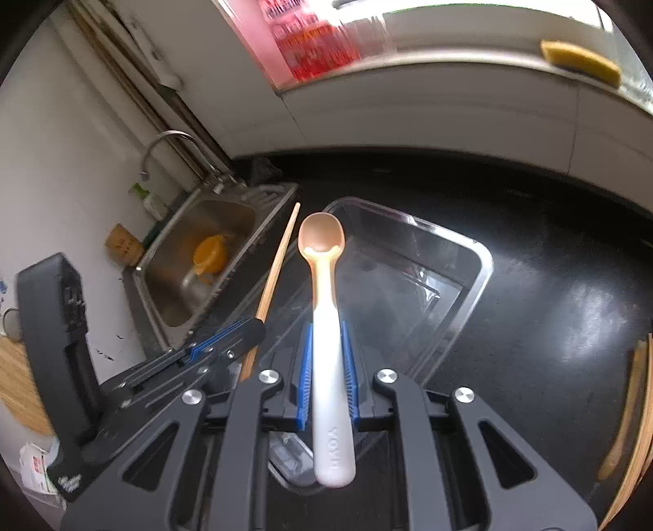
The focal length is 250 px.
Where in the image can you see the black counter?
[550, 286]

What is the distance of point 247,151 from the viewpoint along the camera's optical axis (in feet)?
1.921

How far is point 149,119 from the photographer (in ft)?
1.872

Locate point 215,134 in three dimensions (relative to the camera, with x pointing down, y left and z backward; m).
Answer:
(-0.377, 0.317, -0.582)

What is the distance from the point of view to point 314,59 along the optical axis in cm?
27.7

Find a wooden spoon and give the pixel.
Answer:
(624, 413)

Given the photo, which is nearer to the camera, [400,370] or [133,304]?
[400,370]

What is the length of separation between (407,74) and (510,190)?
0.201 metres

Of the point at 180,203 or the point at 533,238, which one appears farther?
the point at 180,203

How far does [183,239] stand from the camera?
0.705 metres

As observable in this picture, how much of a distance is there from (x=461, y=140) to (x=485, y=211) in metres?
0.099

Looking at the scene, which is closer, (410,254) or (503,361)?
(503,361)

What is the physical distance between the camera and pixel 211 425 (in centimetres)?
6.0

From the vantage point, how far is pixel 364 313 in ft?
0.858

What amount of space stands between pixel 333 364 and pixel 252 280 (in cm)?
28.7

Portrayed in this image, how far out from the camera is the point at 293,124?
41.5cm

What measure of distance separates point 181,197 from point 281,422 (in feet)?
3.225

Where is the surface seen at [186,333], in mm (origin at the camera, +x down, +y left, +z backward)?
(107, 232, -353)

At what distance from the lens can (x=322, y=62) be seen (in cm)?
28.0
